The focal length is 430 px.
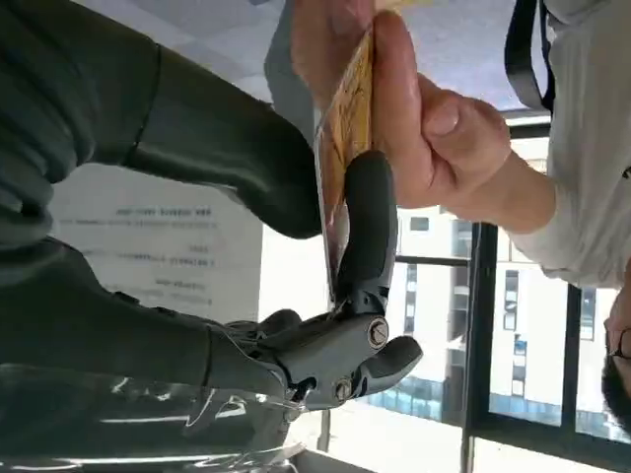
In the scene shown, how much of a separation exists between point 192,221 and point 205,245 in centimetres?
23.1

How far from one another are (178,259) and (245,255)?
0.644m

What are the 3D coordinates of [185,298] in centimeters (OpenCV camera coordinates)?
(-95.9, 45.9, 324.9)

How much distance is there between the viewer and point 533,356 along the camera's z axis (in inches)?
113.40

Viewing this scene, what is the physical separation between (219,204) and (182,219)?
1.217 ft

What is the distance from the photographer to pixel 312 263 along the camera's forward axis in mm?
3275

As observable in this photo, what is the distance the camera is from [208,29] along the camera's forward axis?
7.038 ft

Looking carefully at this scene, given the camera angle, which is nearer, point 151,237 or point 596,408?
point 596,408

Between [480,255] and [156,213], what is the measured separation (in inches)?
99.71

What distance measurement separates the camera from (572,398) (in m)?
2.714

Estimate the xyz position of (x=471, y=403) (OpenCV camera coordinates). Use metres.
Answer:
(1.159, 1.239, 3.065)

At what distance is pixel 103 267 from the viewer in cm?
376.7

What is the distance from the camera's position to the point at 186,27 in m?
2.127

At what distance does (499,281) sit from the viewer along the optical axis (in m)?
3.053

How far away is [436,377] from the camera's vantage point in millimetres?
3284
